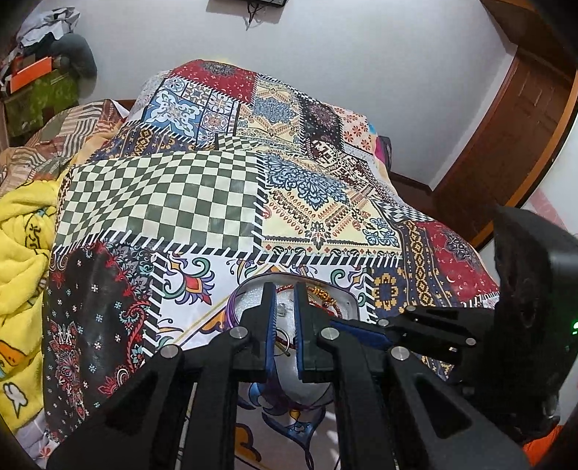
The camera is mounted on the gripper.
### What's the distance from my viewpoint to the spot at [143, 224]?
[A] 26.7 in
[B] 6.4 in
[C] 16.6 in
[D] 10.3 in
[B] 6.4 in

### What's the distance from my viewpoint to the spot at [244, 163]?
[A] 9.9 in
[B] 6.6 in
[A] 9.9 in

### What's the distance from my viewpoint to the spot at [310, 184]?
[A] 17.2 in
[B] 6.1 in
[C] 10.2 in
[C] 10.2 in

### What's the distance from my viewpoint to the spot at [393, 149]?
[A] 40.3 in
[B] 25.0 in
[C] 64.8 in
[C] 64.8 in

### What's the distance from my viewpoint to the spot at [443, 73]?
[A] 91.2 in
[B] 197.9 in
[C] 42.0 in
[C] 42.0 in

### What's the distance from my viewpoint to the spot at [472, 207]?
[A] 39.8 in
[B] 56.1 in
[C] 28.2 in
[B] 56.1 in

